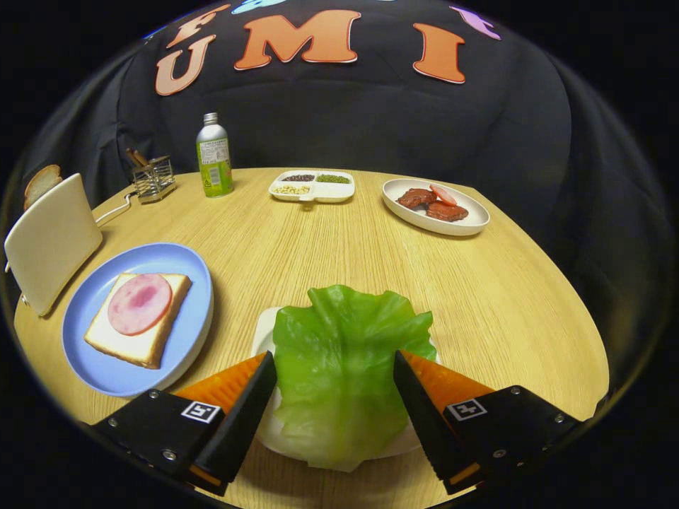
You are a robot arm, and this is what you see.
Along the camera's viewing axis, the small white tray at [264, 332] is 162 mm out.
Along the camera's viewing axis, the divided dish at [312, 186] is 416 mm out.
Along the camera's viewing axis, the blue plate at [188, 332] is 153 mm out.
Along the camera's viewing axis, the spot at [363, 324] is 159 mm out.
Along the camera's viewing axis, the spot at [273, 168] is 599 mm out.
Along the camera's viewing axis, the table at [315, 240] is 296 mm out.
